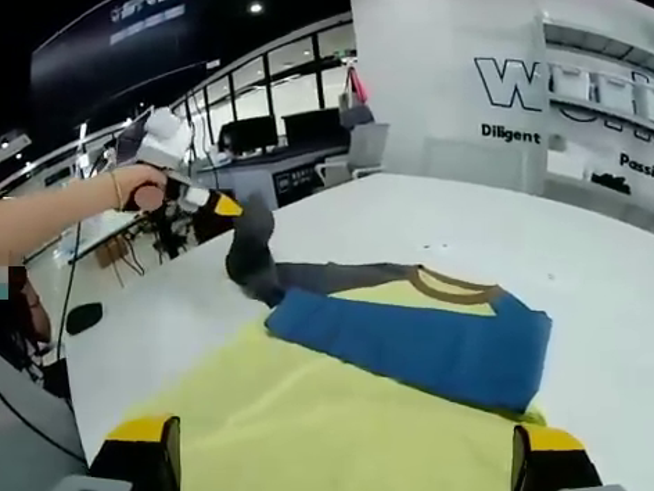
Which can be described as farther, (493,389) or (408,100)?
(408,100)

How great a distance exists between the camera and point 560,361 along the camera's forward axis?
0.222 m

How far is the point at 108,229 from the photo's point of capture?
547mm

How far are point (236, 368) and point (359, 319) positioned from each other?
6.00 inches

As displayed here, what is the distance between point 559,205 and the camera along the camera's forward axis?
70.8cm

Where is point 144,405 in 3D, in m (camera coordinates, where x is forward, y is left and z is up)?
(0.240, 0.205, -0.166)

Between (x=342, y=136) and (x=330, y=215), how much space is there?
7.985ft

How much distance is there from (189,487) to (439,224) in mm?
621

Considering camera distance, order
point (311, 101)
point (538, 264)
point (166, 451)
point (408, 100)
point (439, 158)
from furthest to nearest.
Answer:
point (311, 101), point (408, 100), point (439, 158), point (538, 264), point (166, 451)

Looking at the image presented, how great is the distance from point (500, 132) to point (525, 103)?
377 millimetres

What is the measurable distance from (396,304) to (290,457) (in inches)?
8.84

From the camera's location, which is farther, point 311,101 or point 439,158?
point 311,101

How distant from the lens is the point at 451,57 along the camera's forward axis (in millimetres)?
2062

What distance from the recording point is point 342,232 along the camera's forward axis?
2.006ft

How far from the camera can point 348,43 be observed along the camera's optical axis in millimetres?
3046

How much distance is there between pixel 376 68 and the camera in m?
2.450

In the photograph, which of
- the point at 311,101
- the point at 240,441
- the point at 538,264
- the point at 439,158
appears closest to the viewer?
the point at 240,441

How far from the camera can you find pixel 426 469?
0.159 metres

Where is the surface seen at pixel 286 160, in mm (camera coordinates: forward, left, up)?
(2269, 327, 690)

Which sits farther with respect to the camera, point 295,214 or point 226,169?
point 226,169

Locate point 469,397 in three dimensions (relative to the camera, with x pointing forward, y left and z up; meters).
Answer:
(0.209, -0.125, -0.129)

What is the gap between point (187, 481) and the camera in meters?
0.162

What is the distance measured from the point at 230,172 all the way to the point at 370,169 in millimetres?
1226
